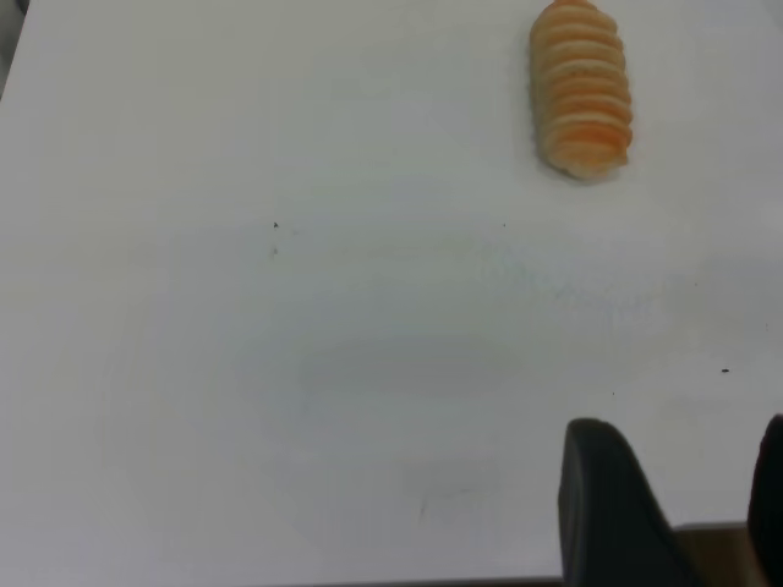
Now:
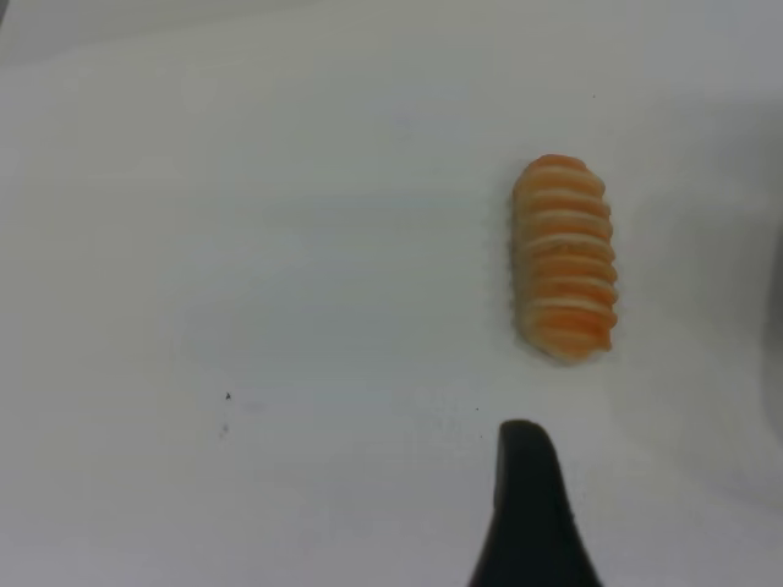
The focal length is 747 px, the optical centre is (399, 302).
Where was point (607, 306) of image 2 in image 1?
[623, 122]
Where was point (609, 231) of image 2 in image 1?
[623, 62]
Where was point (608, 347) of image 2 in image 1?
[626, 161]
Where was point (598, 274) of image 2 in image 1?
[614, 93]
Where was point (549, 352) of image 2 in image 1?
[570, 170]
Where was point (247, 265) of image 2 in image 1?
[285, 117]
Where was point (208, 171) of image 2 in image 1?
[244, 40]
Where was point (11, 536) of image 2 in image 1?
[90, 345]
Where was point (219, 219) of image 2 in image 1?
[257, 79]
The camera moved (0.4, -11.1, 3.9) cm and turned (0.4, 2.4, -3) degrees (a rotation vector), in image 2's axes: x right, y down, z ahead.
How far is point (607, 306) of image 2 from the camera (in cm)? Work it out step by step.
In image 1: (623, 122)
Lens distortion: small
Corrected for the turn = (623, 122) rotated by (-0.4, -2.4, 3) degrees = (598, 141)
Shift in y = 141 - 306 = -165 px
Pixels from centre = 141 - 302 = -161 px
Depth = (focal length * move down - pixels from centre * move ahead) / shift = (747 * (-11.1) - (-161) * 3.9) / (-165) = (-8291.7 - (-627.9)) / (-165) = -7663.8 / (-165) = 46.4 cm
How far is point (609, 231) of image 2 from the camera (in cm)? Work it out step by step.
In image 1: (623, 62)
Lens distortion: small
Corrected for the turn = (623, 62) rotated by (-0.4, -2.4, 3) degrees = (601, 82)
Shift in y = 82 - 231 = -149 px
Pixels from centre = 82 - 302 = -220 px
Depth = (focal length * move down - pixels from centre * move ahead) / shift = (747 * (-11.1) - (-220) * 3.9) / (-149) = (-8291.7 - (-858)) / (-149) = -7433.7 / (-149) = 49.9 cm
